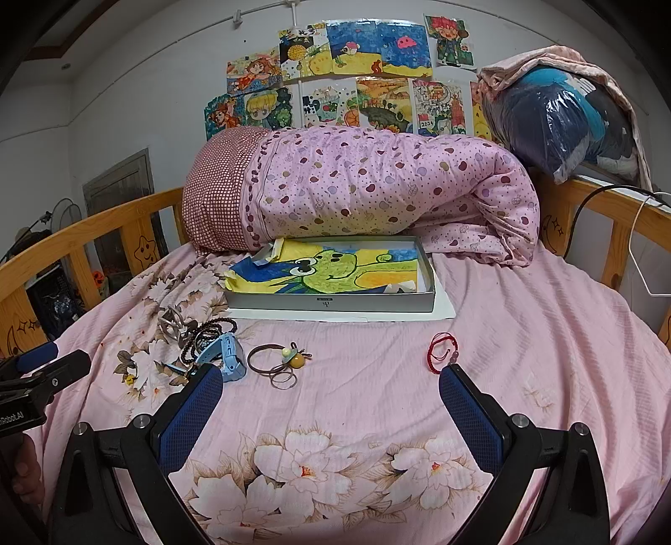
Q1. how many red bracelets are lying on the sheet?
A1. There is one red bracelet on the sheet.

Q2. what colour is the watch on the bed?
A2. The watch is light blue.

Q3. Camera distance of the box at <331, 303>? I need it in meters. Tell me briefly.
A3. The box at <331, 303> has a depth from the camera of 0.385 meters.

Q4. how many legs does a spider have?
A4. A spider has eight legs.

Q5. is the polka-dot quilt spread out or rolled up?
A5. The quilt is rolled up at the far end of the bed.

